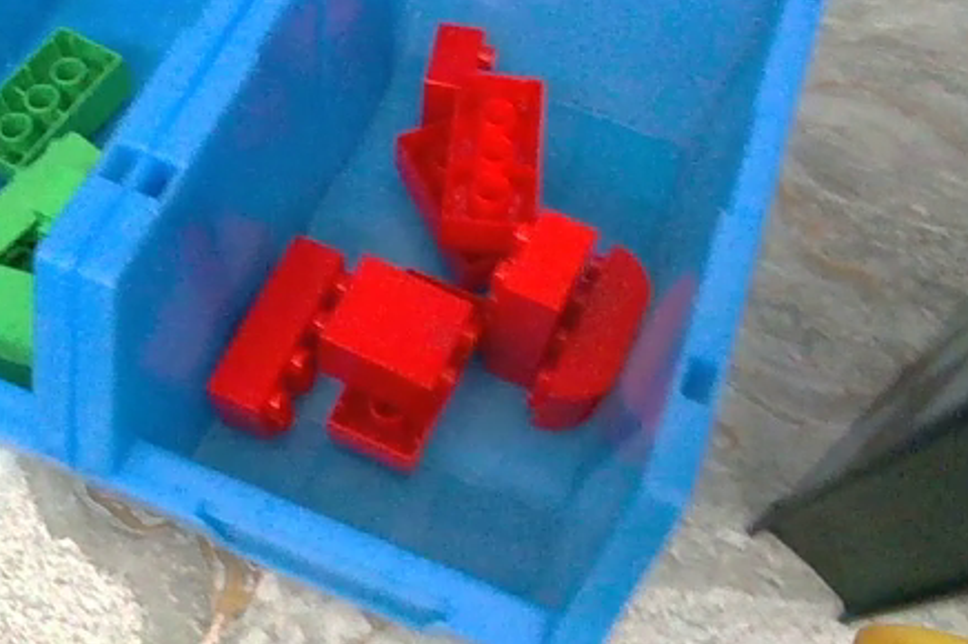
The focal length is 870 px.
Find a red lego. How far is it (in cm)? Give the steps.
Position in the image: (265, 367)
Endpoints: (237, 428), (328, 247)
Span in the image = sqrt((328 - 237)^2 + (428 - 247)^2) = 203 px
Actual span ≈ 6.9 cm
Depth = focal length * actual span / span in the image = 870 * 6.9 / 203 = 29.6 cm
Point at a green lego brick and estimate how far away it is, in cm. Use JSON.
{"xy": [74, 85], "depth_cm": 33.9}
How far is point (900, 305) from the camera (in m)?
0.34
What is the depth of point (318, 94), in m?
0.29
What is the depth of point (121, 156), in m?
0.22
